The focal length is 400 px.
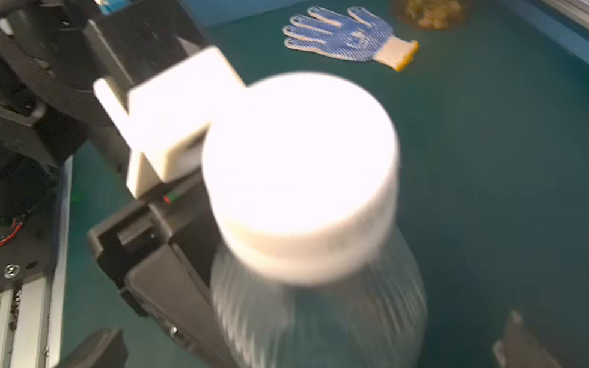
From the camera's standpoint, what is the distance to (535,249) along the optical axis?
0.408 meters

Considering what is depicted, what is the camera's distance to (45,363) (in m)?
0.397

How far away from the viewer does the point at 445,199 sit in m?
0.451

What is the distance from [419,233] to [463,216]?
53 mm

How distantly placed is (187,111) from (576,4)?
26.04 inches

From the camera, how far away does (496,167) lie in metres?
0.469

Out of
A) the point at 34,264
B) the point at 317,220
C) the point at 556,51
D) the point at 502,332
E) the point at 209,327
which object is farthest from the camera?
the point at 556,51

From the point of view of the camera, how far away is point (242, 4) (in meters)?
0.718

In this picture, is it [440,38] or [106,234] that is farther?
[440,38]

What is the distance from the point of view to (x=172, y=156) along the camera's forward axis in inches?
4.54

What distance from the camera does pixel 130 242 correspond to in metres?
0.178

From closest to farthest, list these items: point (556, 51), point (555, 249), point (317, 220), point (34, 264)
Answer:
point (317, 220) → point (555, 249) → point (34, 264) → point (556, 51)

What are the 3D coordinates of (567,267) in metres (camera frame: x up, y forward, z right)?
(-0.073, 0.395, 0.264)

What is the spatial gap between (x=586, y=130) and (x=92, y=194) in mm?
611

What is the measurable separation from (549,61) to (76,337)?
67.5 cm

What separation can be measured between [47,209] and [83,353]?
456 mm

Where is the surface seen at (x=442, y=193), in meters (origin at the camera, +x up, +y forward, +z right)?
(-0.008, 0.456, 0.167)

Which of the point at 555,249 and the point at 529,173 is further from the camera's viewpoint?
the point at 529,173

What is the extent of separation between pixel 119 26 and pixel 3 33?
0.138 meters

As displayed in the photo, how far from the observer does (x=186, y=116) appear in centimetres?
11.5

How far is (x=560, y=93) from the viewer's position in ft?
1.744

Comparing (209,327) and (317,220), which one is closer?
(317,220)

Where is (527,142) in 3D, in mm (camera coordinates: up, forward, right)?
(50, 488, 290)
